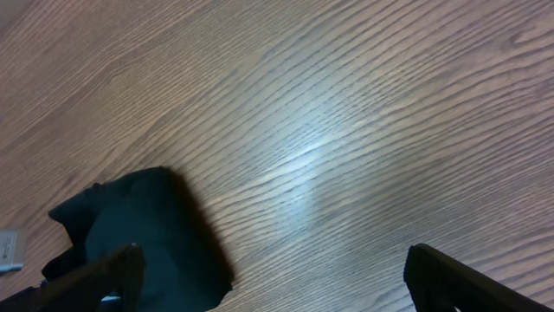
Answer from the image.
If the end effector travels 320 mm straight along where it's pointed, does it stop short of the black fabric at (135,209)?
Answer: No
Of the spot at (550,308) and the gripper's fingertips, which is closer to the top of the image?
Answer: The gripper's fingertips
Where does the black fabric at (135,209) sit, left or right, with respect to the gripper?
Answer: left
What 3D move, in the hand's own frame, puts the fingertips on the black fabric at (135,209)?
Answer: Left 165 mm / down 124 mm / forward 200 mm
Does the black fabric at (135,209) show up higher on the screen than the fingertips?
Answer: Yes
